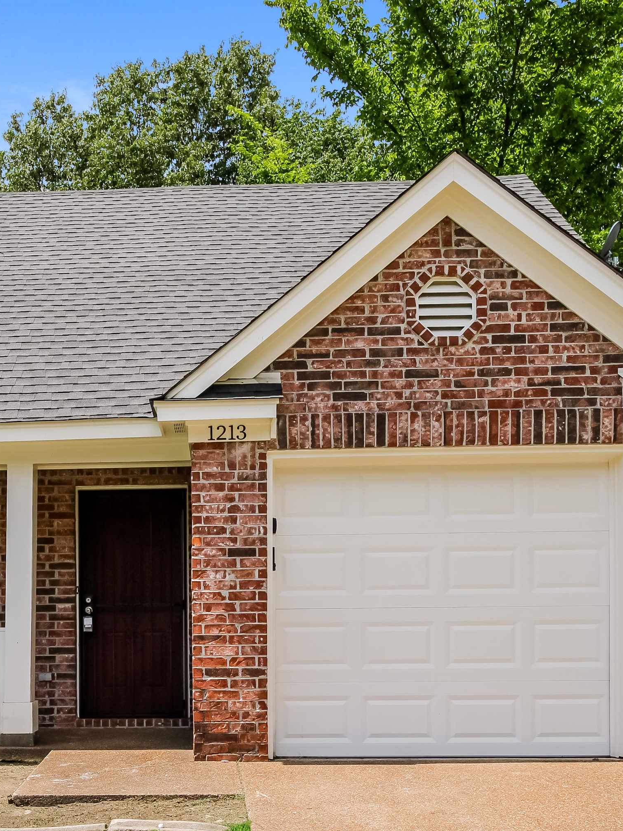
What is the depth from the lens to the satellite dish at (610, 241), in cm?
1094.5
